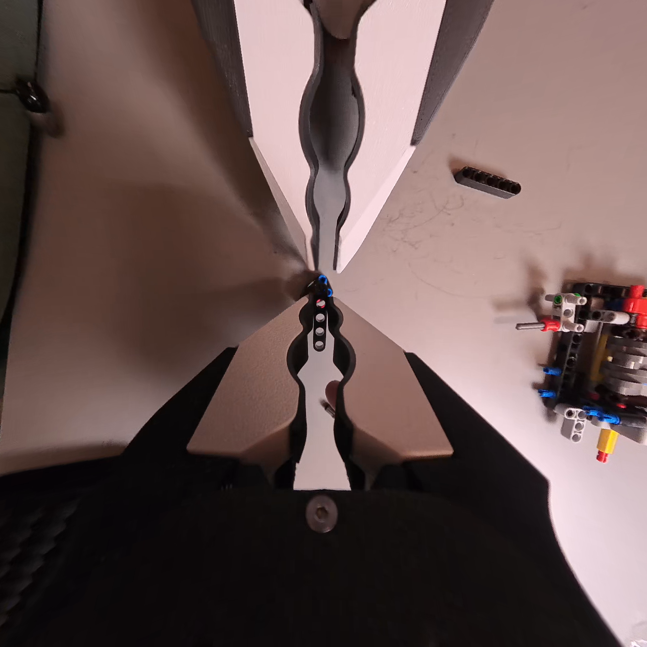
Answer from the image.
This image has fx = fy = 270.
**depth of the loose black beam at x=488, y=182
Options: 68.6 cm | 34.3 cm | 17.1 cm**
17.1 cm

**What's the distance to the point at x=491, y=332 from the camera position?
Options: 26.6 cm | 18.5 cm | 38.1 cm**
18.5 cm

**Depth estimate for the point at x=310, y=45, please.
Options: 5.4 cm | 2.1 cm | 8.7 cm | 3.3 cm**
8.7 cm

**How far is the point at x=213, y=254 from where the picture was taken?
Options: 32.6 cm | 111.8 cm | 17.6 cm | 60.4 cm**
17.6 cm

